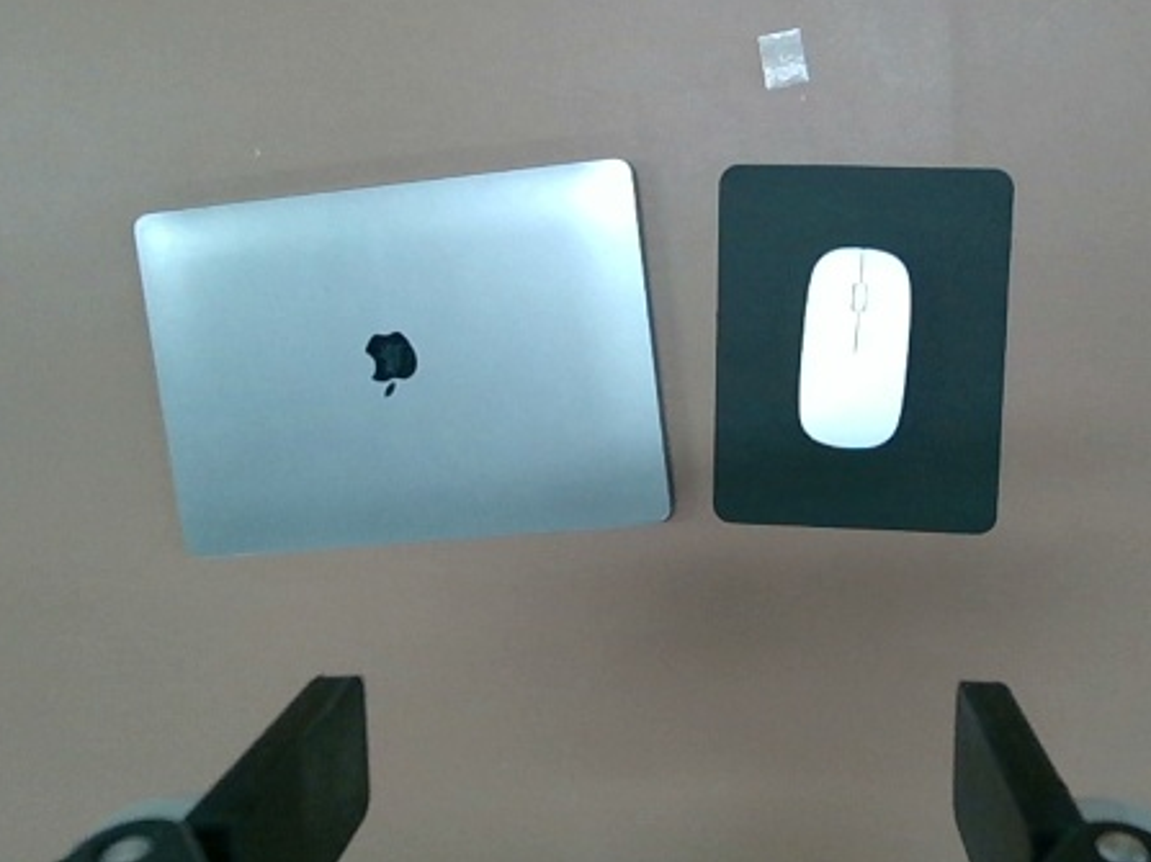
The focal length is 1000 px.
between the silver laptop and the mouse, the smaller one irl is the mouse.
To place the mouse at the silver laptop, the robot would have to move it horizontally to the left in the image.
